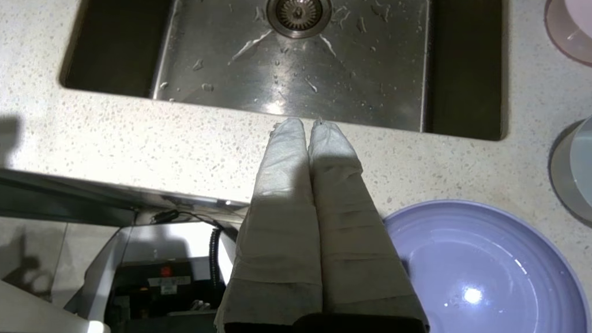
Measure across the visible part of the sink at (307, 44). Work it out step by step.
Actual span ≈ 52.0 cm
Edge pixels: (70, 44), (501, 44)
Span in the image = 501 − 70 = 431 px
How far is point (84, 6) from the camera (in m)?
0.472
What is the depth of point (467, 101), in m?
0.494
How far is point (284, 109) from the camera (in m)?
0.653
